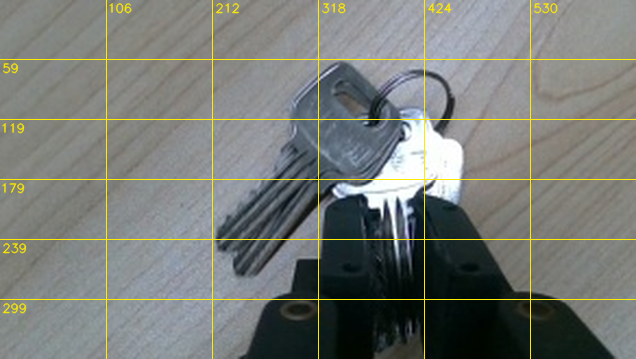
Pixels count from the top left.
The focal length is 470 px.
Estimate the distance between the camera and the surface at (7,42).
Roughly 12.8 cm from the viewpoint.
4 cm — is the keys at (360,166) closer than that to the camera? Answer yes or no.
no
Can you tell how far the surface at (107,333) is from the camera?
About 11.3 cm.
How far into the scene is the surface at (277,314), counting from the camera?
It's 6.7 cm away.
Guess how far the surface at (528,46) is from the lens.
It's about 11.7 cm away.
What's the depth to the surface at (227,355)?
11.0 cm or so.
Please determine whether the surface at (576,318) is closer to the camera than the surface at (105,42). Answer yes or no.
yes
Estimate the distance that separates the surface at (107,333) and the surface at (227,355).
Just about 2.9 cm.
